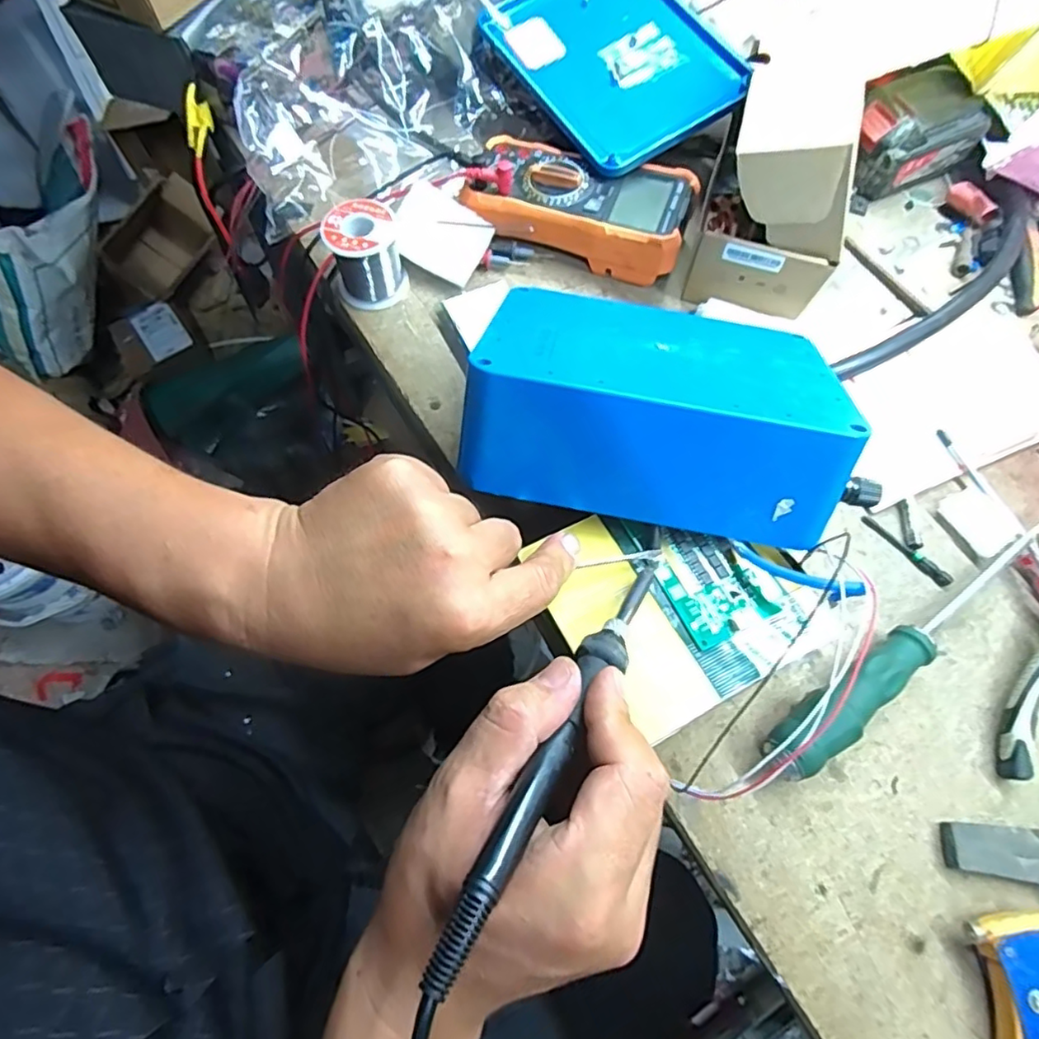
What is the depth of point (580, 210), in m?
0.456
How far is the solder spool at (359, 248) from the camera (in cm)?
45.7
